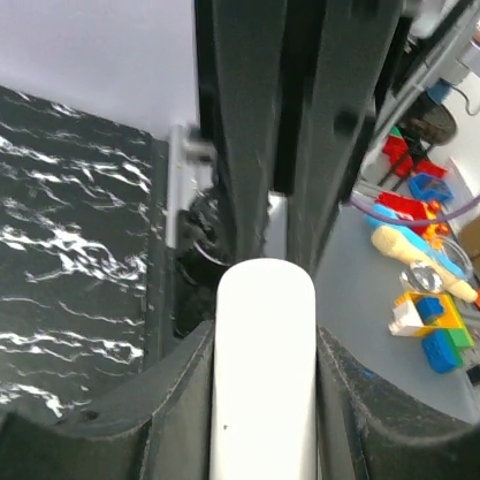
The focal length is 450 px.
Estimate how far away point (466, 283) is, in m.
0.798
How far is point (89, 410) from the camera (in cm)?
7.8
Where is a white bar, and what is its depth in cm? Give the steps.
Location: (264, 425)
Edges: (213, 405), (314, 405)
Size in pixels = 314 - 213 = 101 px
Physical size ≈ 2.6 cm
Distance = focal length * physical size / size in pixels = 450 * 2.6 / 101 = 11.6 cm
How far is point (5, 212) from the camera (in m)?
0.500
